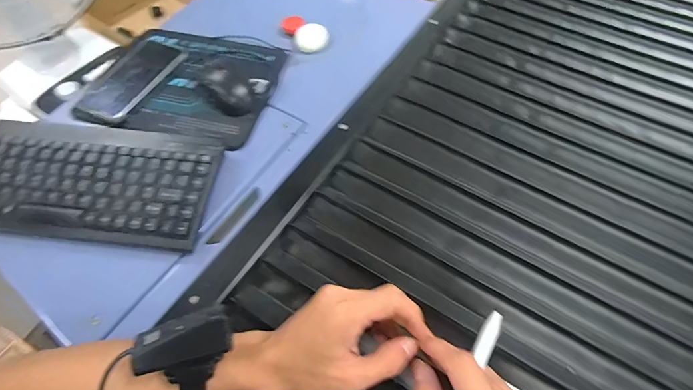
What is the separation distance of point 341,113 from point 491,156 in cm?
20.5

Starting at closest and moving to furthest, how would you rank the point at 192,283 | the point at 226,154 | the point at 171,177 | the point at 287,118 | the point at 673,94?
the point at 192,283 → the point at 171,177 → the point at 226,154 → the point at 287,118 → the point at 673,94

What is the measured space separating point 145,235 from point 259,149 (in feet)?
0.559

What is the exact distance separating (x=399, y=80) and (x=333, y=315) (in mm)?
383

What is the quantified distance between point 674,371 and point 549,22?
526 mm

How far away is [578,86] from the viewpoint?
22.37 inches

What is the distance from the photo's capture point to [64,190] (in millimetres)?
394

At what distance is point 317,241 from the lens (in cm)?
41.7

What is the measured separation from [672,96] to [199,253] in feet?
2.235

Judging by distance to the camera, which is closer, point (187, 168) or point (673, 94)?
point (187, 168)

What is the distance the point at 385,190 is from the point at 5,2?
0.807m

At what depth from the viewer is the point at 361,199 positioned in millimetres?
446

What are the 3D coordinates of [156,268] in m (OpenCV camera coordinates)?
(-0.198, 0.077, 0.374)

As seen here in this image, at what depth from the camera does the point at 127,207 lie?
0.390 m

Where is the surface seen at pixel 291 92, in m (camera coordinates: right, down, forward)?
(-0.081, -0.147, 0.537)

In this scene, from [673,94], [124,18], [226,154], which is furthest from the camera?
[124,18]

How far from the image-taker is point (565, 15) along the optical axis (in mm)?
650

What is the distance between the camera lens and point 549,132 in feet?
1.732

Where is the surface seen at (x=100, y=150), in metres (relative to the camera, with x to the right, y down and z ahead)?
(-0.290, -0.053, 0.424)

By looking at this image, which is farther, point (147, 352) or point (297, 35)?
point (297, 35)

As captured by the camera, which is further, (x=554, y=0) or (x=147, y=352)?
(x=554, y=0)

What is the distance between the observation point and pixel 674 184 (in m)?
0.487

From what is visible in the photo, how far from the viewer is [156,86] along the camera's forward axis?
518 mm
